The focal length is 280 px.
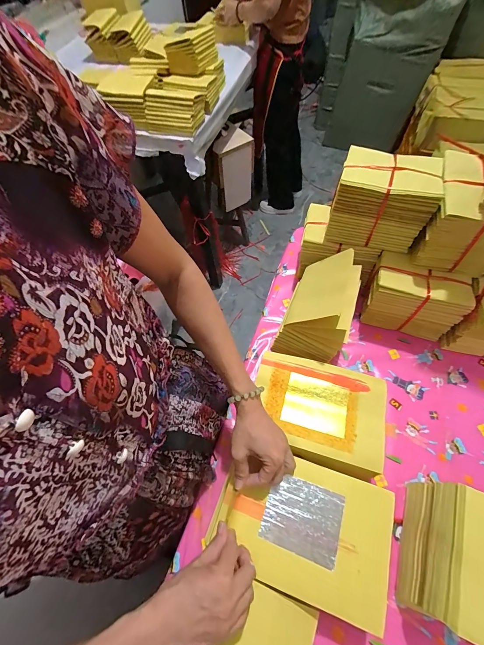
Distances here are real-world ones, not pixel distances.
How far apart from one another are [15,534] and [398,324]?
65.4 cm

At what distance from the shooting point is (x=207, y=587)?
12.10 inches

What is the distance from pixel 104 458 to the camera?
240 millimetres

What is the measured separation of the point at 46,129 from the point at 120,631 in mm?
435

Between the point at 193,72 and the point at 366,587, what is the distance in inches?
53.65

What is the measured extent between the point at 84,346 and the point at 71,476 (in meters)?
0.105

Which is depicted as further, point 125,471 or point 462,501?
point 462,501

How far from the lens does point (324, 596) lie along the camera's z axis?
1.201ft

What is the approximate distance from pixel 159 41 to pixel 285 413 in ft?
6.182

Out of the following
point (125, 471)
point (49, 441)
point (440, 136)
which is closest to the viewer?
point (49, 441)

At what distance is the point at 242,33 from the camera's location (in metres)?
1.258

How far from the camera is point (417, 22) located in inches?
58.75

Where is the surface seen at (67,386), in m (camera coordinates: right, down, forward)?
(-0.117, 0.043, 0.188)

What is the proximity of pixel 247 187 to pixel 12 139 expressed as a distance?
1.394 m

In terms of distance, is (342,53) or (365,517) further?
(342,53)

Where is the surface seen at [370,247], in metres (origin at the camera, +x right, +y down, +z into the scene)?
(0.259, -0.151, 0.569)

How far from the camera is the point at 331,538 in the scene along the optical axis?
0.394m

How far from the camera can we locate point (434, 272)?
0.548m

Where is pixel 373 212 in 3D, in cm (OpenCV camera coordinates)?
(23.7, -19.7, 50.4)

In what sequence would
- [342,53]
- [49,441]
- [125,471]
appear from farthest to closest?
[342,53] → [125,471] → [49,441]

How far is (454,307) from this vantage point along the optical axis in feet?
1.666

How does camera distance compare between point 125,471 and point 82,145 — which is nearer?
point 82,145

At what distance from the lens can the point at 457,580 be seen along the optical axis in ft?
1.133
